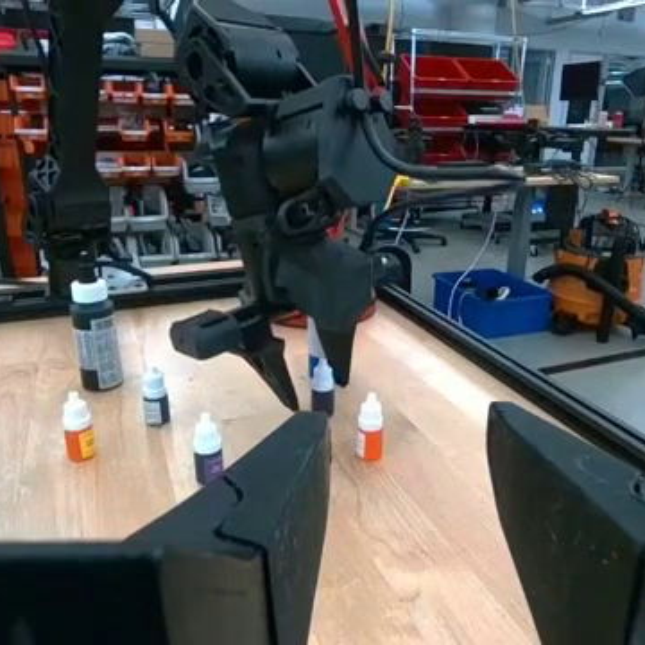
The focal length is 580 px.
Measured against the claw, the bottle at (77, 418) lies left.
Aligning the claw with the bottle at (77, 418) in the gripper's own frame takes 20.3 centimeters to the left and 14.7 centimeters down.
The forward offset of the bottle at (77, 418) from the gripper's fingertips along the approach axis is 25.7 centimeters.
